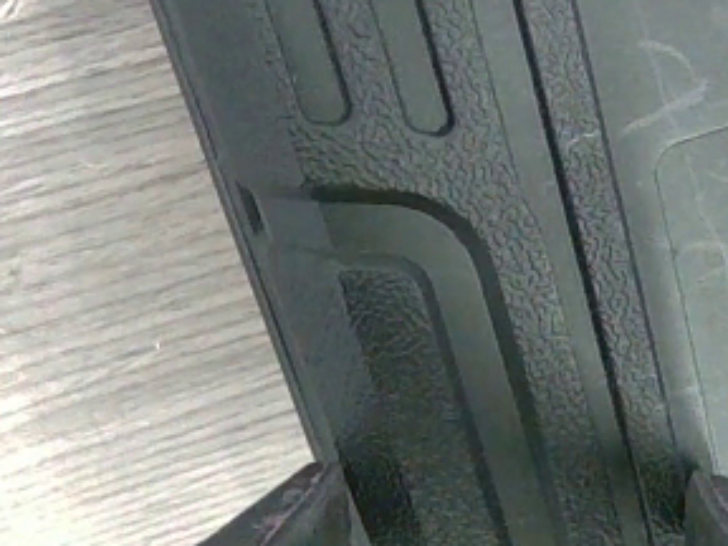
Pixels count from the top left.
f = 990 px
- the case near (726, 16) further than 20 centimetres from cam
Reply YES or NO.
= NO
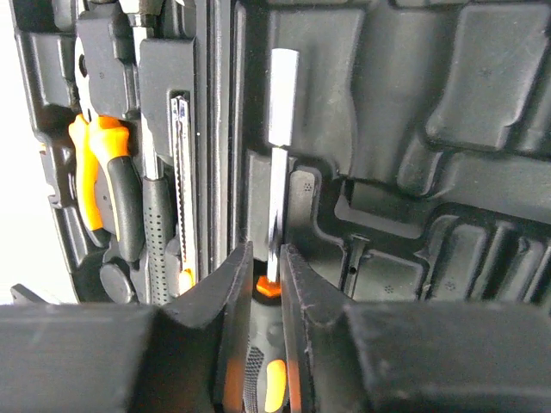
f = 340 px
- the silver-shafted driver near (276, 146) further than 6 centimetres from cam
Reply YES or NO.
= YES
